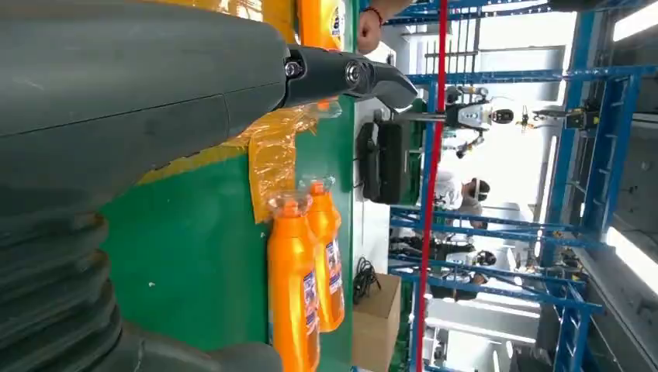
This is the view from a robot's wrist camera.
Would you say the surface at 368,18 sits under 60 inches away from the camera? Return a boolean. True
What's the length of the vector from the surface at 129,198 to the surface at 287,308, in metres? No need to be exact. 0.27 metres
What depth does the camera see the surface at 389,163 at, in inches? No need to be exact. Somewhere near 38 inches.
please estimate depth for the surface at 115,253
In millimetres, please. Close to 271 millimetres.
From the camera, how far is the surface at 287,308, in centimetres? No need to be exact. It's about 46 centimetres away.
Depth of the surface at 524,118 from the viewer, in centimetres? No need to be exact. Around 370 centimetres.
